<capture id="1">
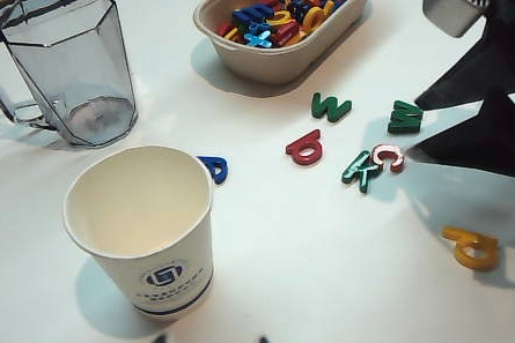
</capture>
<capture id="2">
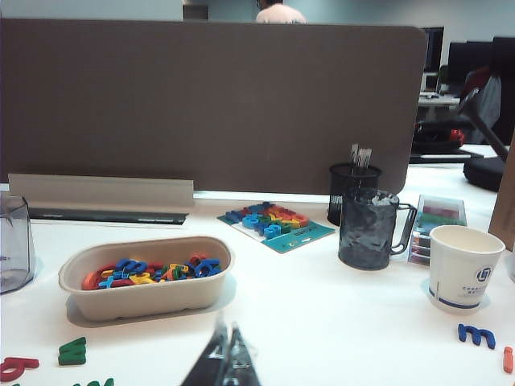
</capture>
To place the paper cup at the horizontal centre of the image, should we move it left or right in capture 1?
Right
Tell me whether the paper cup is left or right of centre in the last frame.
Right
